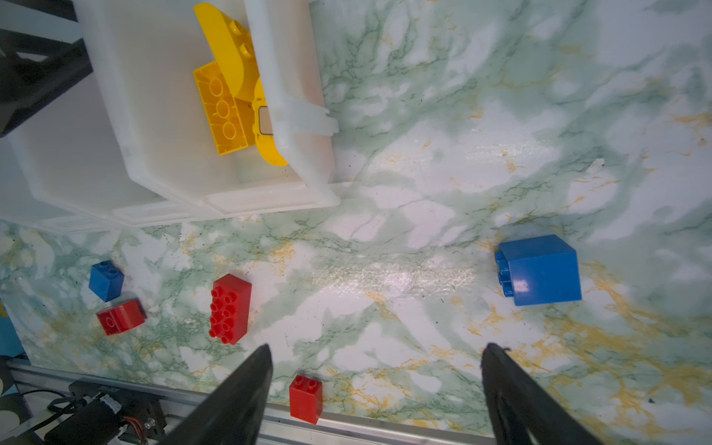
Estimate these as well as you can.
If a robot misplaced the blue lego at [537, 263] onto the blue cube at [107, 277]'s location, which direction in the image fixes it, left or right? Right
Which side edge of the image, left or right, would the blue lego at [537, 263] reach if pushed sideways along the longest route out? Left
Someone ordered these by distance from the lens, farthest first: the blue lego at [537, 263], then the blue cube at [107, 277]. Is that correct or wrong? Wrong
At a constant speed, which of the blue cube at [107, 277] or the blue lego at [537, 263] would the camera reach later if heading straight for it? The blue cube
Is a leftward sweep from the image centre the one that risks meeting the blue cube at [107, 277]? Yes
